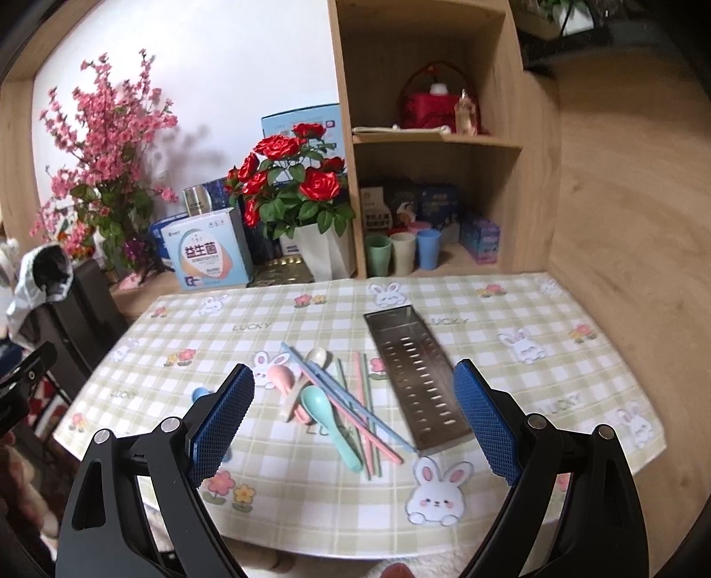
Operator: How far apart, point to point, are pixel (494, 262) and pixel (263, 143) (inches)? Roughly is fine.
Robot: 28 inches
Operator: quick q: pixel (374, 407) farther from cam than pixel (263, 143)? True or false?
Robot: false
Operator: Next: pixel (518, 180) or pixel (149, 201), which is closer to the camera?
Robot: pixel (518, 180)
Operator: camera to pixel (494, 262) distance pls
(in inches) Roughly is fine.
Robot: 30 inches
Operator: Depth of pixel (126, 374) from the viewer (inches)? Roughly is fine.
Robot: 18 inches
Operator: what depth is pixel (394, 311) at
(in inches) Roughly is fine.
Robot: 20 inches
